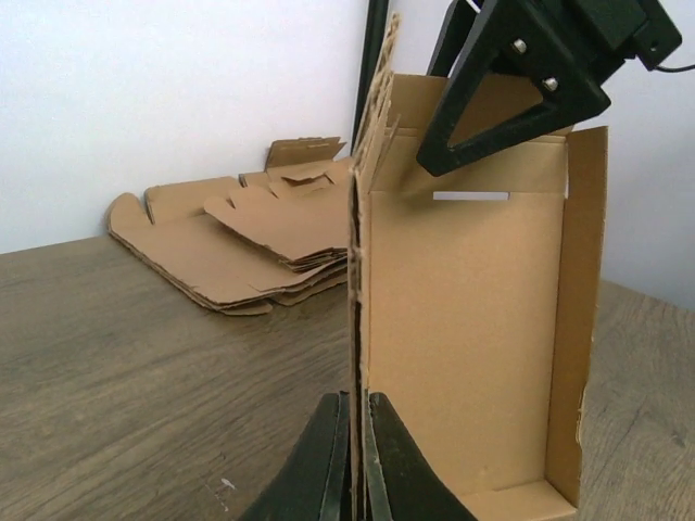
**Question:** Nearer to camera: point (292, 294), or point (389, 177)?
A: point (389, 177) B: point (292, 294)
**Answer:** A

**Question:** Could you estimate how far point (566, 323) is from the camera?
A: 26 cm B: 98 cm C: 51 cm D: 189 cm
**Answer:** A

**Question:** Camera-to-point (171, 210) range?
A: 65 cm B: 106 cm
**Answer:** A

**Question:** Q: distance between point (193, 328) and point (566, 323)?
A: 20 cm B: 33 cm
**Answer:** B

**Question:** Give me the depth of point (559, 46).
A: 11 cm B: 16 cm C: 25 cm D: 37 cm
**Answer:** B

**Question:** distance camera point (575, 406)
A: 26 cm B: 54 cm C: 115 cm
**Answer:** A

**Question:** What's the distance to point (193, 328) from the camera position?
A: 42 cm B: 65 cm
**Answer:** A

